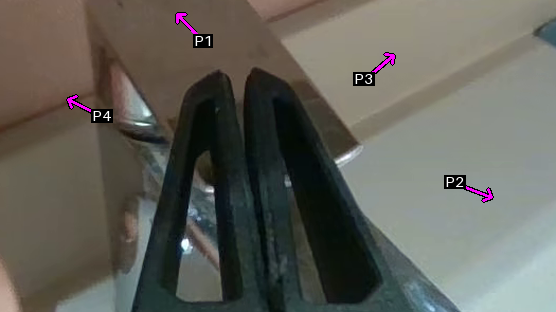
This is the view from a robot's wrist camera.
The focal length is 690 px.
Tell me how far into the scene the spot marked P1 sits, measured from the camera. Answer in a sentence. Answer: The camera is 6.5 in from the spot marked P1.
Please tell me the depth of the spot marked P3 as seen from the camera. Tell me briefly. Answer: 14.9 in.
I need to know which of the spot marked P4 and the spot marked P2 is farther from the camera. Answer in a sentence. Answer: The spot marked P2 is deeper.
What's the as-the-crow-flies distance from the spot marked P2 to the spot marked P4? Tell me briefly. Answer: About 8.6 in.
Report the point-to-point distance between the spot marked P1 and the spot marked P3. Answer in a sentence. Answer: They're about 9.0 in apart.
